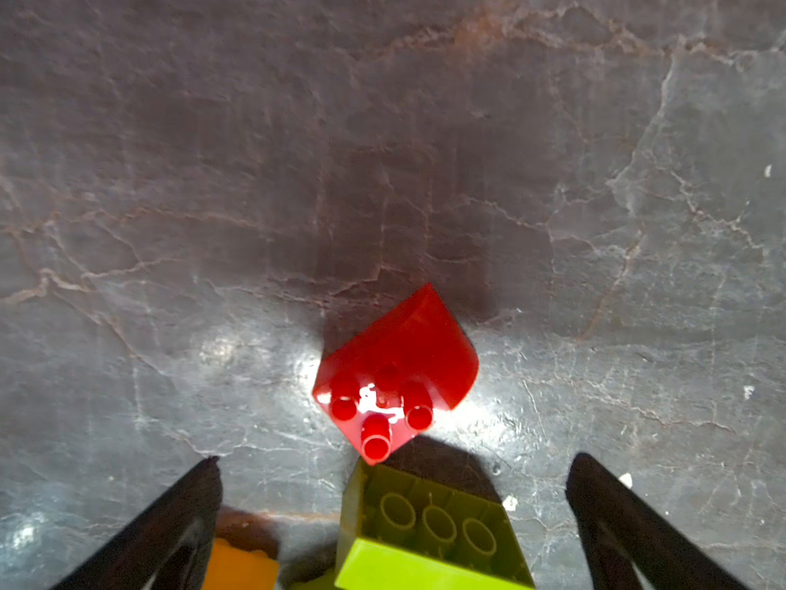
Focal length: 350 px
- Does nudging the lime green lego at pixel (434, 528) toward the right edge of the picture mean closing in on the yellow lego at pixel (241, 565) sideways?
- No
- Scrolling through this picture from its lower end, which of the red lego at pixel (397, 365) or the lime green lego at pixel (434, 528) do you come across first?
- The lime green lego
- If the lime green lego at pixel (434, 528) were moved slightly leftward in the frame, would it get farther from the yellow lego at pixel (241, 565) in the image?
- No
